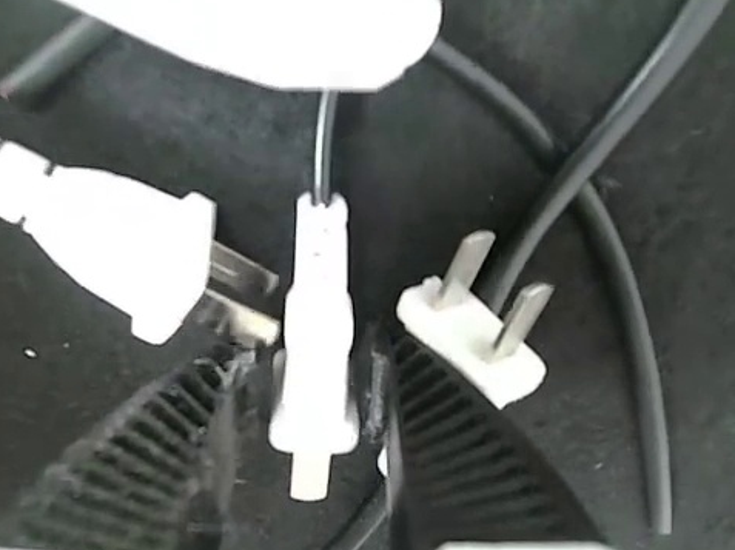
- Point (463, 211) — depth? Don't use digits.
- five inches
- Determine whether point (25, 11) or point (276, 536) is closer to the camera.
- point (25, 11)
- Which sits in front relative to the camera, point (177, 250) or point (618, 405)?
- point (177, 250)
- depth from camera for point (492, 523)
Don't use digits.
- three inches
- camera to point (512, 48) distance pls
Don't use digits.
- four inches
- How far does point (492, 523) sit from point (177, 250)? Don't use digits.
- two inches
